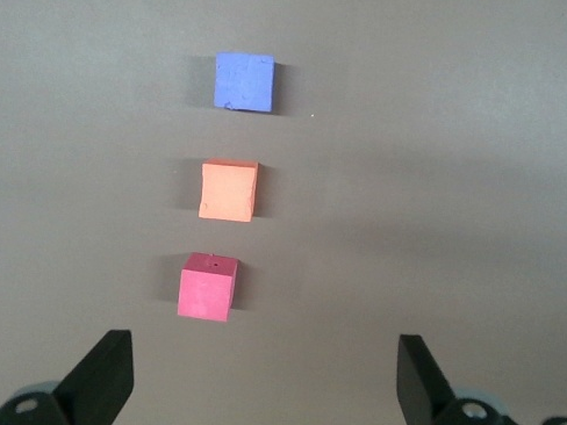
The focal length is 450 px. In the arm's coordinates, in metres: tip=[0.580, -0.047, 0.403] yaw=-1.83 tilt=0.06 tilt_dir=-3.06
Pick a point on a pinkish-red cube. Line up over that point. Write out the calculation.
Pinkish-red cube: at (209, 274)
Where the gripper would land: (279, 192)
Gap right in the picture ≈ -0.083 m
Gap up in the picture ≈ -0.088 m
Picture right, in the arm's axes = (cos(yaw), sin(yaw)) = (cos(-1.83), sin(-1.83)) = (-0.256, -0.967)
Picture up, in the arm's axes = (-sin(yaw), cos(yaw)) = (0.967, -0.256)
Move = gap right × picture right + gap up × picture up = -0.083 × (-0.256, -0.967) + (-0.088) × (0.967, -0.256) = (-0.064, 0.103) m
New position = tip + move = (0.580, -0.047) + (-0.064, 0.103) = (0.516, 0.056) m
Distance to move = √((-0.064)² + 0.103²) = 0.121 m
Already lined up (within 0.02 m)? 0.121 ≥ 0.02, so no
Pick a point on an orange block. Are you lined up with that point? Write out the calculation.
Orange block: at (229, 179)
Where the gripper would land: (279, 192)
Gap right in the picture ≈ -0.055 m
Gap up in the picture ≈ 0.025 m
Picture right, in the arm's axes = (cos(yaw), sin(yaw)) = (cos(-1.83), sin(-1.83)) = (-0.256, -0.967)
Picture up, in the arm's axes = (-sin(yaw), cos(yaw)) = (0.967, -0.256)
Move = gap right × picture right + gap up × picture up = -0.055 × (-0.256, -0.967) + 0.025 × (0.967, -0.256) = (0.038, 0.047) m
New position = tip + move = (0.580, -0.047) + (0.038, 0.047) = (0.618, 0.000) m
Distance to move = √(0.038² + 0.047²) = 0.060 m
Lined up (within 0.02 m)? 0.060 ≥ 0.02, so no
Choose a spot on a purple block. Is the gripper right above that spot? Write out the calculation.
Purple block: at (242, 73)
Where the gripper would land: (279, 192)
Gap right in the picture ≈ -0.036 m
Gap up in the picture ≈ 0.138 m
Picture right, in the arm's axes = (cos(yaw), sin(yaw)) = (cos(-1.83), sin(-1.83)) = (-0.256, -0.967)
Picture up, in the arm's axes = (-sin(yaw), cos(yaw)) = (0.967, -0.256)
Move = gap right × picture right + gap up × picture up = -0.036 × (-0.256, -0.967) + 0.138 × (0.967, -0.256) = (0.143, -0.001) m
New position = tip + move = (0.580, -0.047) + (0.143, -0.001) = (0.723, -0.048) m
Distance to move = √(0.143² + (-0.001)²) = 0.143 m
Lined up (within 0.02 m)? 0.143 ≥ 0.02, so no
